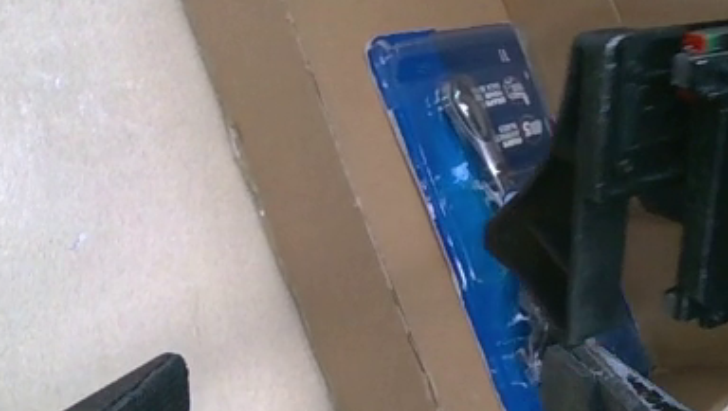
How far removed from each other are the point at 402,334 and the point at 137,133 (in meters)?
0.125

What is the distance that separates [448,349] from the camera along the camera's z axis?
348 mm

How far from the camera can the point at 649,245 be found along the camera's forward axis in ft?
1.303

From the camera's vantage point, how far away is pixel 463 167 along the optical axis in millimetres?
375

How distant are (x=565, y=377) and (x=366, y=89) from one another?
9.69 inches

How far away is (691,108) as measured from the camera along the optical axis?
0.782 ft

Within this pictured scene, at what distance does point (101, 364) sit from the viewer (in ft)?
0.910

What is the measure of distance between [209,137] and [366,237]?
0.086 meters

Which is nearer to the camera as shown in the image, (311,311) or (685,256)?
(685,256)

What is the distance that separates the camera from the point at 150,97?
316 millimetres

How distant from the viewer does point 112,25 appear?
31.6cm

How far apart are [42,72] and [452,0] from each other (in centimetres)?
20.2

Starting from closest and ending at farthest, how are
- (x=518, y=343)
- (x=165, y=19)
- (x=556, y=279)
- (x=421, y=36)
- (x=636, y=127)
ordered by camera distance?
1. (x=636, y=127)
2. (x=556, y=279)
3. (x=165, y=19)
4. (x=518, y=343)
5. (x=421, y=36)

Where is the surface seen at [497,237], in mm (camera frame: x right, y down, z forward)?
(53, 13, 315)

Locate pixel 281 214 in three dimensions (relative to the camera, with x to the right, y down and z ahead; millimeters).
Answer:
(-31, 4, 312)

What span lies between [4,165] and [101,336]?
6.5 centimetres

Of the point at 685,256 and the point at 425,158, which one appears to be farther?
the point at 425,158

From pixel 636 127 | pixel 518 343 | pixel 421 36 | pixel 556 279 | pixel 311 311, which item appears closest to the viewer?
pixel 636 127

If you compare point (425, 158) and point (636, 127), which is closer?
point (636, 127)

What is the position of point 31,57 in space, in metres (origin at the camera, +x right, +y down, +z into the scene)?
(-0.117, -0.052, 0.297)

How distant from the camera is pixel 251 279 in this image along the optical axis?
1.029 ft

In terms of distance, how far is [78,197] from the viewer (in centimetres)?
29.0
